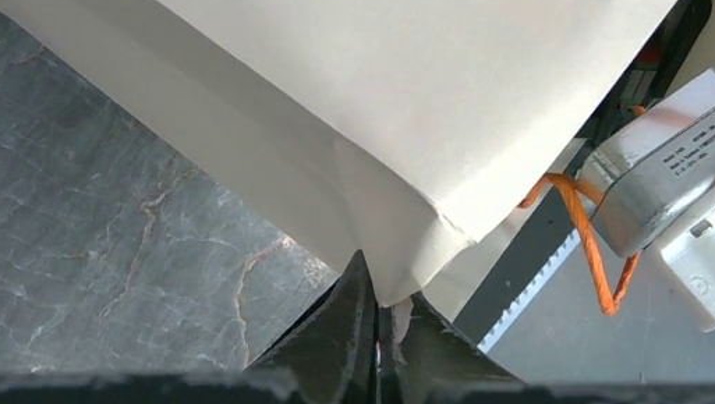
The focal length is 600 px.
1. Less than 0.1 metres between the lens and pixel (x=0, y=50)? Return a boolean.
False
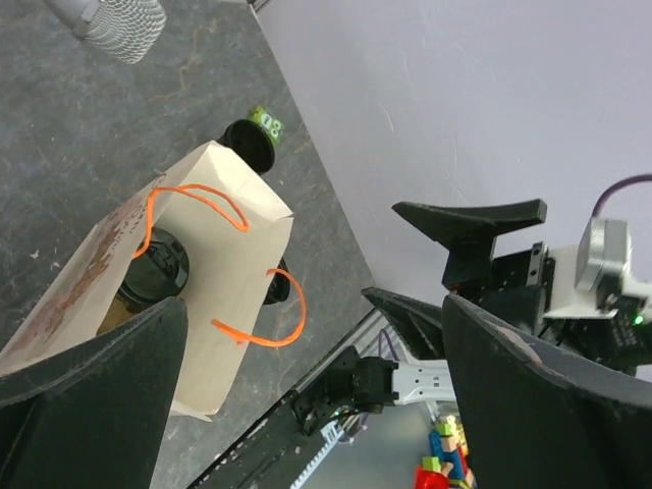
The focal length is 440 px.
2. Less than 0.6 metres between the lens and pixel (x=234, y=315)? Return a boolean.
True
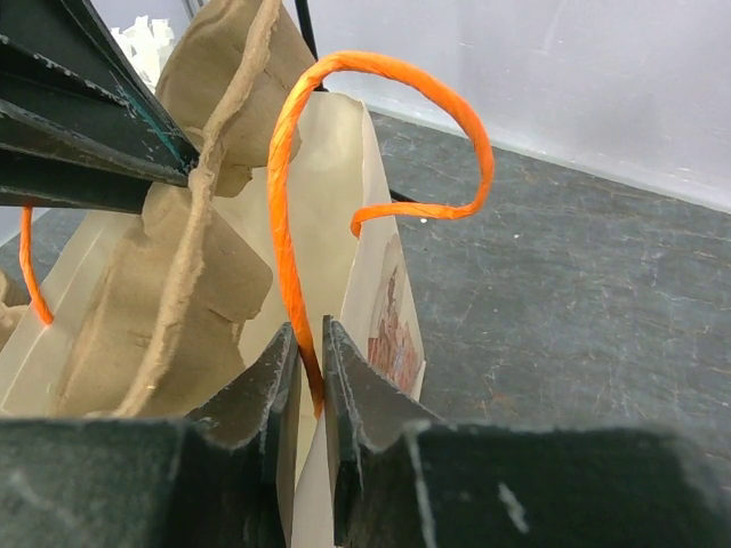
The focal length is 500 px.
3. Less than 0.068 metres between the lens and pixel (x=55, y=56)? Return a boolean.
False
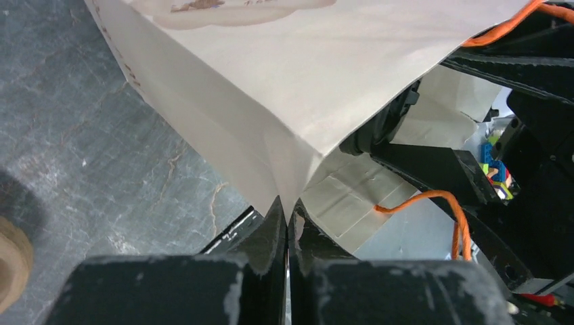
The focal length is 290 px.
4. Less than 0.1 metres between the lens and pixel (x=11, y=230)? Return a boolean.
False
